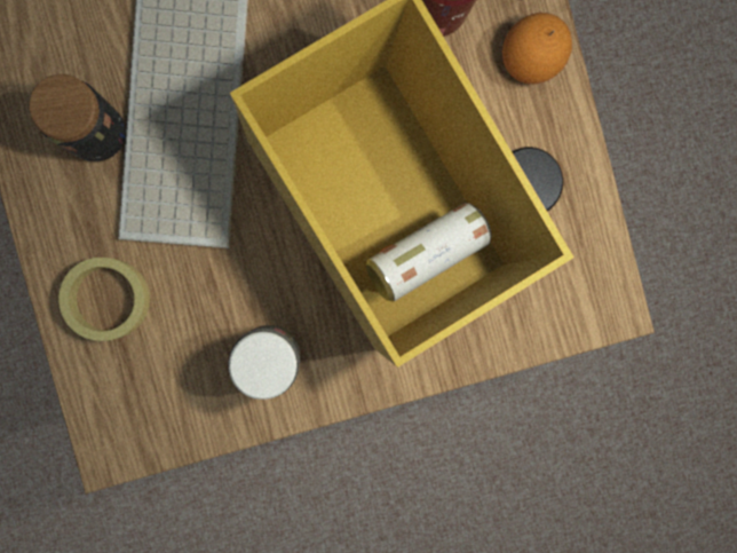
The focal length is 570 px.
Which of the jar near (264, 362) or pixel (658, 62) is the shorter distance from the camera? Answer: The jar near (264, 362)
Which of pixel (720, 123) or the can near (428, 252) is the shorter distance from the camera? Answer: The can near (428, 252)
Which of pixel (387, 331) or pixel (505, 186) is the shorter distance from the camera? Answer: Pixel (505, 186)
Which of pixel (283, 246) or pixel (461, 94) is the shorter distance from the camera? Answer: Pixel (461, 94)
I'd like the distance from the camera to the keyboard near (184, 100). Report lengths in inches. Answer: 26.6 inches
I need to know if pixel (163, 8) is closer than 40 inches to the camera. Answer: Yep
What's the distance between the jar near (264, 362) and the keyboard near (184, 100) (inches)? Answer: 13.0 inches
